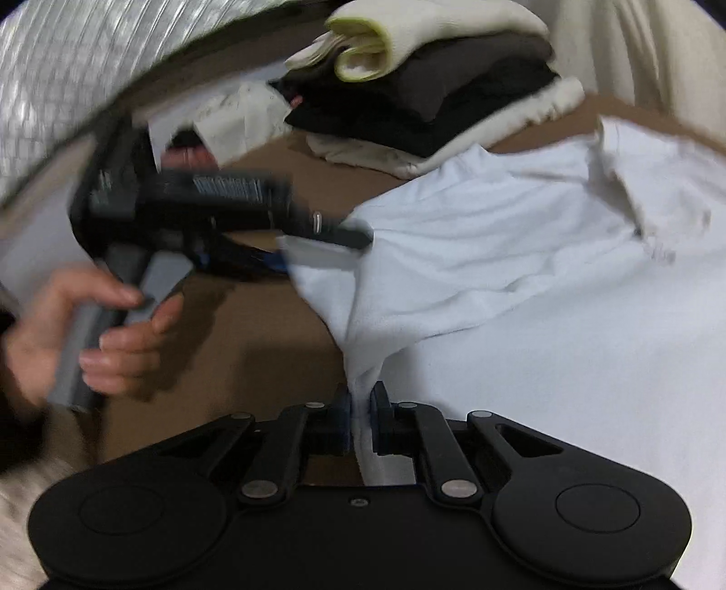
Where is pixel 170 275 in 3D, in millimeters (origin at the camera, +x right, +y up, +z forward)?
(-115, 23, 185)

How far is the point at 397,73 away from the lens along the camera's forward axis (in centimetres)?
24.5

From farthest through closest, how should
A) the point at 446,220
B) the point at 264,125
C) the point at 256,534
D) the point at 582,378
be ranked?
1. the point at 264,125
2. the point at 446,220
3. the point at 582,378
4. the point at 256,534

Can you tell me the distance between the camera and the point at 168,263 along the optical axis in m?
0.186

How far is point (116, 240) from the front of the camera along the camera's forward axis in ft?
0.557

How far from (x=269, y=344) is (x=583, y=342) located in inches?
8.25

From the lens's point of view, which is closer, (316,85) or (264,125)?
(316,85)

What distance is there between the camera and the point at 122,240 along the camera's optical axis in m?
0.170

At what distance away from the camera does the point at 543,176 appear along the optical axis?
26.5 cm

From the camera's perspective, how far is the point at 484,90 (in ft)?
1.055

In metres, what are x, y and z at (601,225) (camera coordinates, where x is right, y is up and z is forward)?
(0.189, 0.066, 0.200)

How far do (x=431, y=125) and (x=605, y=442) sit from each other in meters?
0.318

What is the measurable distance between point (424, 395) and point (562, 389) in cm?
7.3

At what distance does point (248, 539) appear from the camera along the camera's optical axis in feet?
0.142

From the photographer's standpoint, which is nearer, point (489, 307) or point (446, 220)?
point (489, 307)

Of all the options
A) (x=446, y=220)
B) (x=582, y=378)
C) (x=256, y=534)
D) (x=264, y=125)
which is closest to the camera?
(x=256, y=534)

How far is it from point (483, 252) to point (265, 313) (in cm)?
17.4

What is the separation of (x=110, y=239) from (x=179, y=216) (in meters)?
0.059

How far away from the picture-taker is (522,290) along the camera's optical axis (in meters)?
0.186

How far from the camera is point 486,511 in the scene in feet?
0.166

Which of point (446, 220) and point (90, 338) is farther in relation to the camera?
point (446, 220)

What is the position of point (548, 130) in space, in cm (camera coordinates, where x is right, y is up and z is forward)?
(26.7, 25.1, 35.6)

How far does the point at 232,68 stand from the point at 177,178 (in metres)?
0.841
